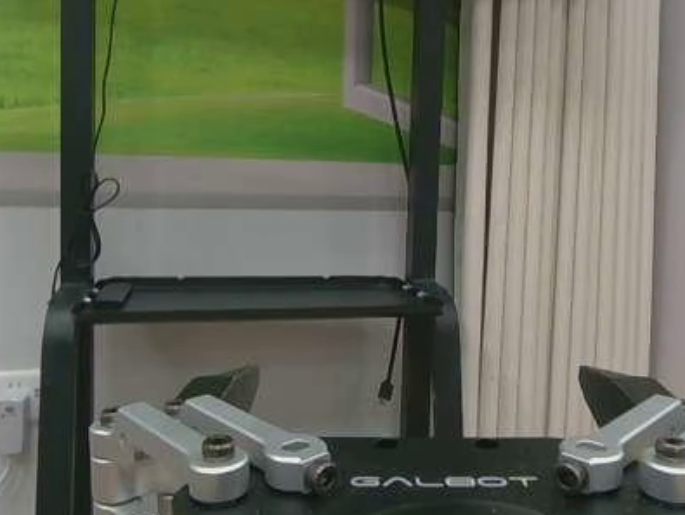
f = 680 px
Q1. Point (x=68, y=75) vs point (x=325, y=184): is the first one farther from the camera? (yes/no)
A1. no

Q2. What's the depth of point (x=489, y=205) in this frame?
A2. 109.7 centimeters

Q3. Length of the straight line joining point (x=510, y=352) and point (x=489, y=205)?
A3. 24.6 centimeters

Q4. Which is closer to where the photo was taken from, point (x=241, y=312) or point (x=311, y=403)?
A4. point (x=241, y=312)

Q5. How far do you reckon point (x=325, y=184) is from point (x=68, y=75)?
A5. 42.7 centimeters

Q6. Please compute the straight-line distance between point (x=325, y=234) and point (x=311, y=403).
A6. 29.5 centimeters

